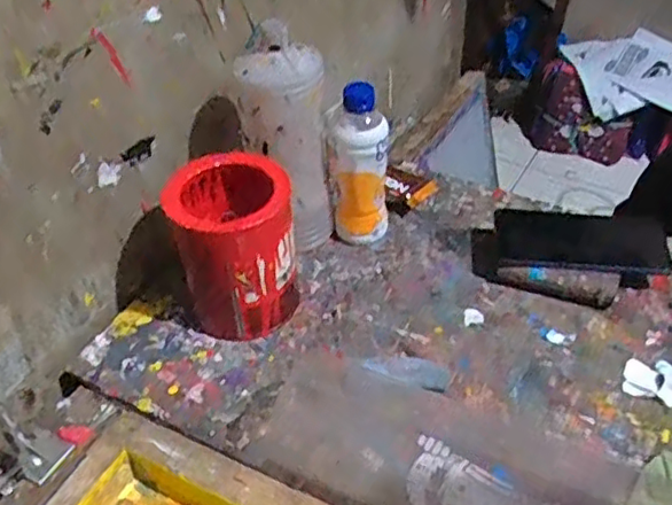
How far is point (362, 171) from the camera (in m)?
0.672
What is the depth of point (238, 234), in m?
0.585
